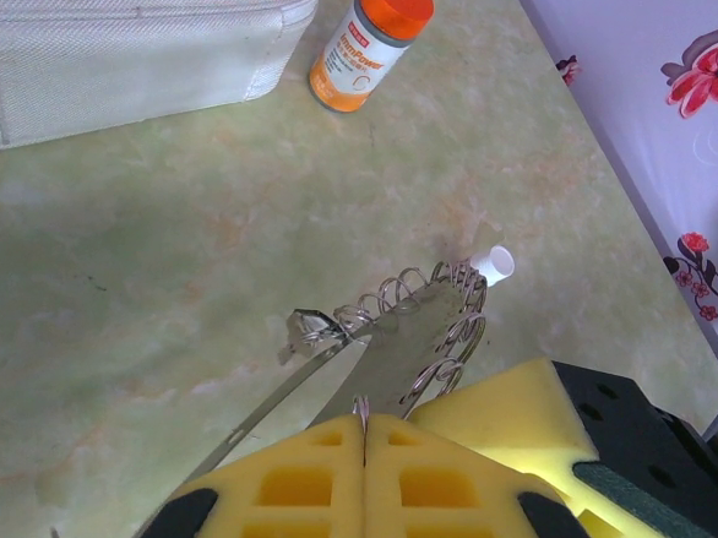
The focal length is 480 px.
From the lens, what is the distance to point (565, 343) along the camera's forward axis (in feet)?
1.483

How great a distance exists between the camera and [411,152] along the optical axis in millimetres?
435

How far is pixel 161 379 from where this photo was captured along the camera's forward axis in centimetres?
26.9

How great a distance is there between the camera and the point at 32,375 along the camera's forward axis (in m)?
0.240

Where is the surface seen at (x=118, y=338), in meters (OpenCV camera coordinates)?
(-0.133, 0.039, 0.265)

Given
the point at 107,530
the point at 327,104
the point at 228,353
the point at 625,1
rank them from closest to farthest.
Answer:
the point at 107,530
the point at 228,353
the point at 327,104
the point at 625,1

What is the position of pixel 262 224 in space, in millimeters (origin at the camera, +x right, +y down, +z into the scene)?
(-67, -31, 334)

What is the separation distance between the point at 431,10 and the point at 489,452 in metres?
0.322

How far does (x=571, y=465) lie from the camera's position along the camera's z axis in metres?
0.094

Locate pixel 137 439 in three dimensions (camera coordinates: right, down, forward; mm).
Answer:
(-117, 90, 254)

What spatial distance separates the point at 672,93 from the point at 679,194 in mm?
126

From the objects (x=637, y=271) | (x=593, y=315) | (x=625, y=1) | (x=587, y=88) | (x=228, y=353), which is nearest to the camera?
(x=228, y=353)

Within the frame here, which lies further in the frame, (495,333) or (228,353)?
(495,333)

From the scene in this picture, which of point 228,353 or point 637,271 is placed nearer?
point 228,353

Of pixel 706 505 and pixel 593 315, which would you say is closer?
pixel 706 505

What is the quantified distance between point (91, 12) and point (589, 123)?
64.6cm

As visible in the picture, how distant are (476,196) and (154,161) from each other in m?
0.287

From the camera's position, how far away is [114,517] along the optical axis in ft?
0.781

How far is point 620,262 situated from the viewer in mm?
550

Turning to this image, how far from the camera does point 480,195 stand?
0.465 meters

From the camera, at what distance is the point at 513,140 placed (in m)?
0.525

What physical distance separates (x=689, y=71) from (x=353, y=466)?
27.24 inches

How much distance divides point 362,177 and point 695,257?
491 millimetres
